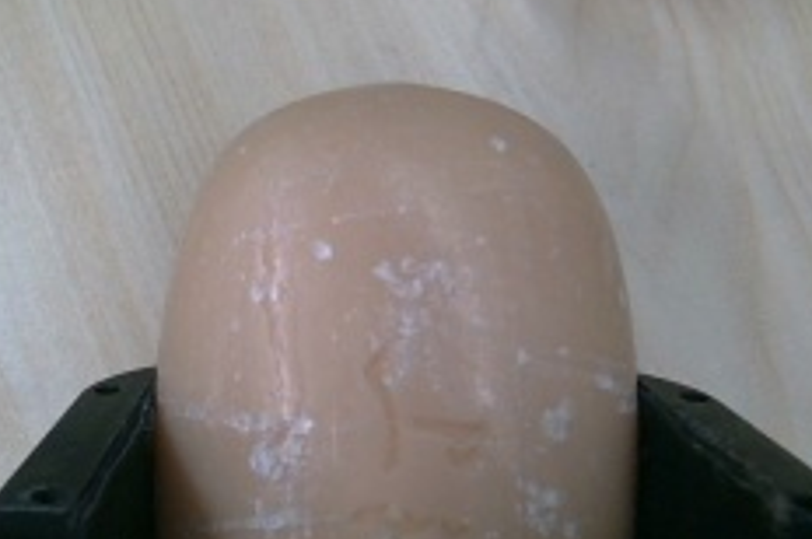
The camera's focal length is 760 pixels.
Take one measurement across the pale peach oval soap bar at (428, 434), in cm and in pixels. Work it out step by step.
True size ≈ 4.8 cm
Edge pixels: (159, 434), (635, 434)
Size in pixels = 635 − 159 = 476 px
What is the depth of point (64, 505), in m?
0.063
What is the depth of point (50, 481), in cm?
6.7
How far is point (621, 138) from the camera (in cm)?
15.5
